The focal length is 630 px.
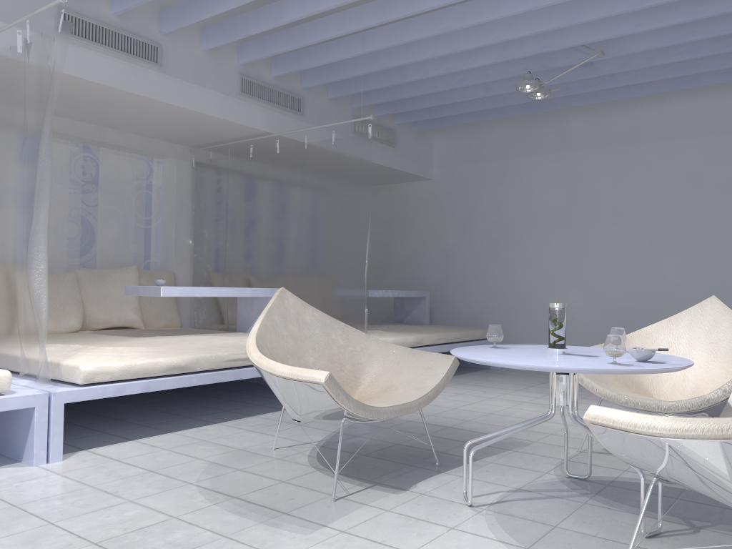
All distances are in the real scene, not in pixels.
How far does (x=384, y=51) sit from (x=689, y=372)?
10.4 ft

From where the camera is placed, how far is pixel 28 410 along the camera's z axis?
104 inches

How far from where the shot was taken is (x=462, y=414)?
387cm

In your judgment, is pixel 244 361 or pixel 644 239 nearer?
pixel 244 361

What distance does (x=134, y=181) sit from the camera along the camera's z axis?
5.47 m

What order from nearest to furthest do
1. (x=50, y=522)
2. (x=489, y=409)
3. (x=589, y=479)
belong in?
(x=50, y=522) → (x=589, y=479) → (x=489, y=409)

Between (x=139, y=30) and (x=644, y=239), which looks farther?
(x=644, y=239)

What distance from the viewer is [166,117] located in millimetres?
4700

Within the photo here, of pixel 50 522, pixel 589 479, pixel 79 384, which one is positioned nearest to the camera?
pixel 50 522

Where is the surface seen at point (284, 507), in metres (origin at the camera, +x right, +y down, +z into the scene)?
(-0.28, 0.80, 2.18)

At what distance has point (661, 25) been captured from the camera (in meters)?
4.01

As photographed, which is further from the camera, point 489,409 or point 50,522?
point 489,409

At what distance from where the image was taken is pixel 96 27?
3.90 m

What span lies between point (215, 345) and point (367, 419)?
1707 mm

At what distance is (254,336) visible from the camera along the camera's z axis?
258cm

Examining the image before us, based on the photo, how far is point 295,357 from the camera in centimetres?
277

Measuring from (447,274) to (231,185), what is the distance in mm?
2739

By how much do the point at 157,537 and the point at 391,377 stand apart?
1.27 m

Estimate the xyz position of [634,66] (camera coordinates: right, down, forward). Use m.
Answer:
(2.02, -1.56, 4.77)

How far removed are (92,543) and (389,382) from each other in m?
1.39

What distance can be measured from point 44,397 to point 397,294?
3.90m

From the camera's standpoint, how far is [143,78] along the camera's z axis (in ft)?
13.7

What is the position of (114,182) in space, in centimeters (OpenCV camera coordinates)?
(-211, -77, 532)
